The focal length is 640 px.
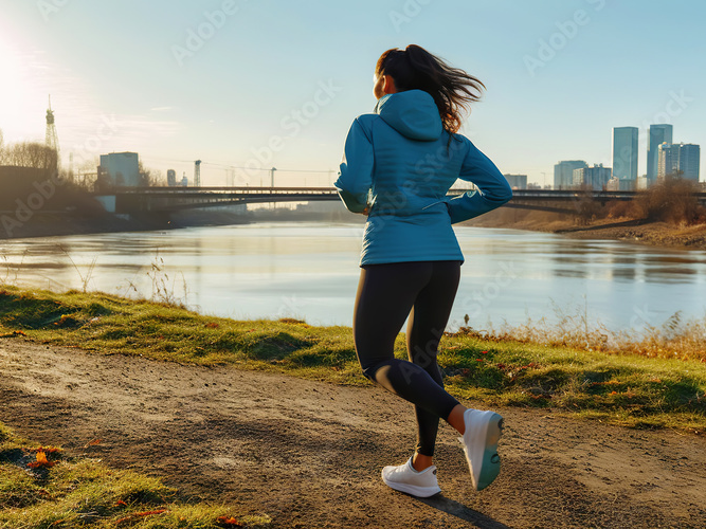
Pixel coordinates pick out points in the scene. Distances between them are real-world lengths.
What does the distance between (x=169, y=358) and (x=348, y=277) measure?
18.2 metres

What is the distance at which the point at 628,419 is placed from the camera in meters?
4.20

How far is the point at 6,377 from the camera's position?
4.58 metres

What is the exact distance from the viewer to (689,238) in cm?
4841

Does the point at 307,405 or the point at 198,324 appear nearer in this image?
the point at 307,405

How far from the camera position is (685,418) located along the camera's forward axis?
4.22 meters

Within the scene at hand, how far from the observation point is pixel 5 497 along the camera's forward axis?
7.96 ft

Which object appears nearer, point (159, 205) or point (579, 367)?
point (579, 367)

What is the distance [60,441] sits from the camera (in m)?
3.23

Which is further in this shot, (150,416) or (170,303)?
(170,303)

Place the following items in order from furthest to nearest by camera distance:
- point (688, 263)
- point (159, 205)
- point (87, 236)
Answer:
point (159, 205) → point (87, 236) → point (688, 263)

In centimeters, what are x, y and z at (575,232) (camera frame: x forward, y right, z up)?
(6904, 2397, 348)

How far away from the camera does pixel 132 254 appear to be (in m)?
33.5

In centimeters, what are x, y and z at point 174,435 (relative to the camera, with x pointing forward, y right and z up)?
(344, -97, -93)

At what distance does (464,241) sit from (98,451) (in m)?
51.0

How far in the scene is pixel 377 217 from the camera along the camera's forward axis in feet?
8.02

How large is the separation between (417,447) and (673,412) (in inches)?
98.8

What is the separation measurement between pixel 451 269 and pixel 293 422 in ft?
5.86

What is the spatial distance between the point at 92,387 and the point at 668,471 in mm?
3625

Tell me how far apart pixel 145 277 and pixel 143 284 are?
6.93 ft

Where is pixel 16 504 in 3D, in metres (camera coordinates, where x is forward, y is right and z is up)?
(2.40, -1.28, -0.91)

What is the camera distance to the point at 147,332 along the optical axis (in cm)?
660

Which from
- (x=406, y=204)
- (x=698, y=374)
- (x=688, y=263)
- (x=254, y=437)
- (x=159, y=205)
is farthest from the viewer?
(x=159, y=205)
